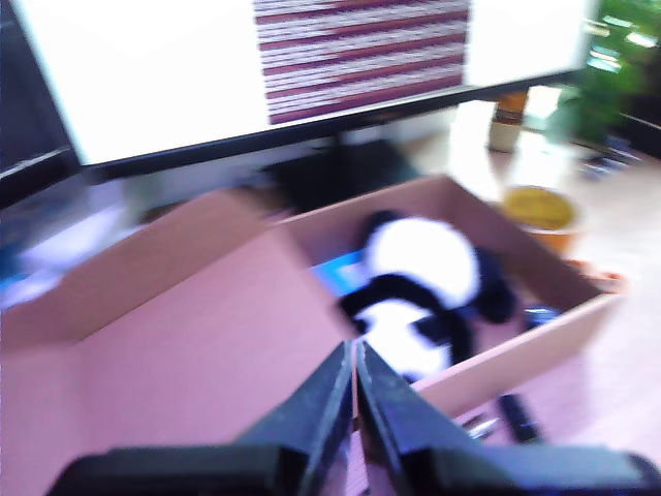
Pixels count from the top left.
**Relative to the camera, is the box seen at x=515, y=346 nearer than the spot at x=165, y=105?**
Yes.

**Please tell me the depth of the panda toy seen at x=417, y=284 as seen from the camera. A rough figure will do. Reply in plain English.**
The panda toy seen at x=417, y=284 has a depth from the camera of 36 cm.

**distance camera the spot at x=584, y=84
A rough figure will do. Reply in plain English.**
The camera is separated from the spot at x=584, y=84 by 65 cm.

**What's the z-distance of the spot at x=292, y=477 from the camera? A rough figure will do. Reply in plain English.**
Judging by eye, the spot at x=292, y=477 is 6 cm from the camera.

